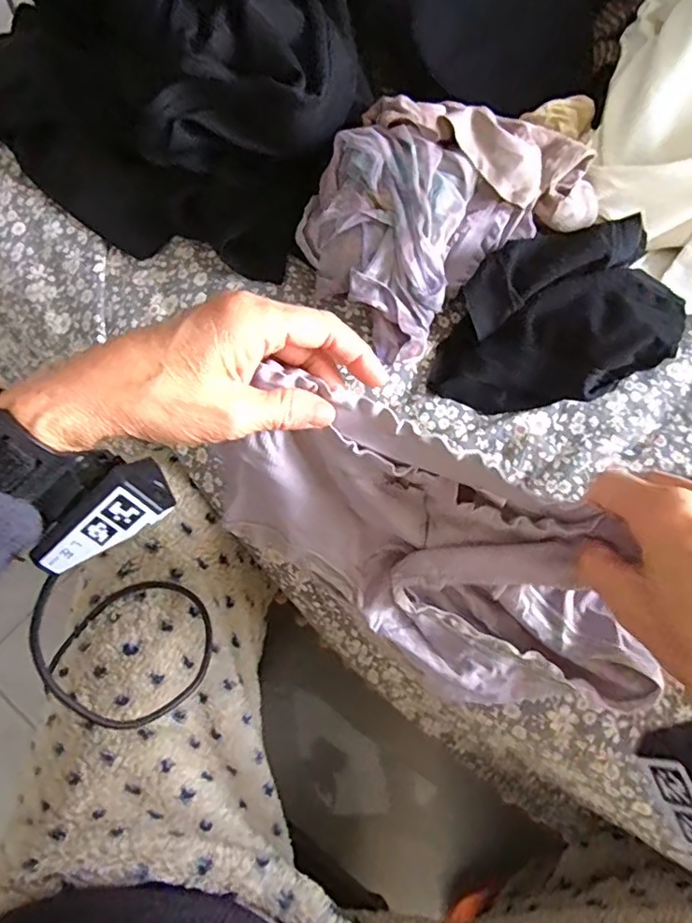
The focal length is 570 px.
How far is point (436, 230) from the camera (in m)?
0.382
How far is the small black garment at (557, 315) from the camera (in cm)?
41.9
